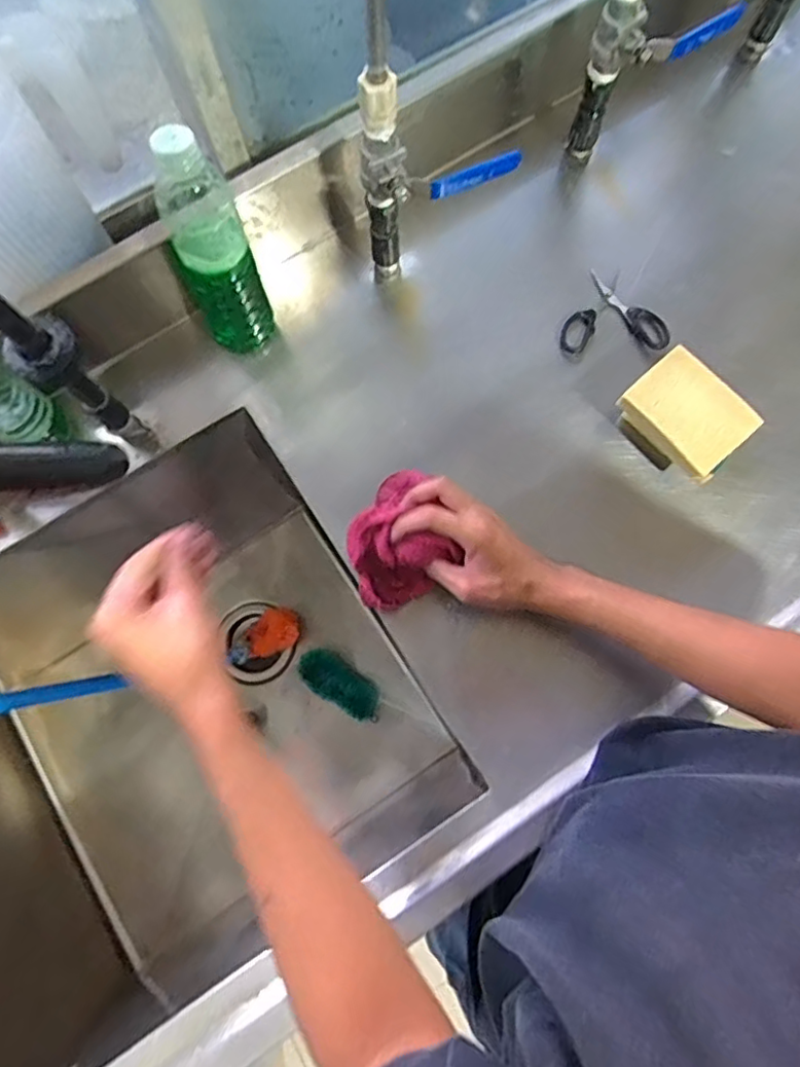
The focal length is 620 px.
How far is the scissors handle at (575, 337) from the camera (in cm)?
62.1
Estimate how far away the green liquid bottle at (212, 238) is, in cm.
54.2
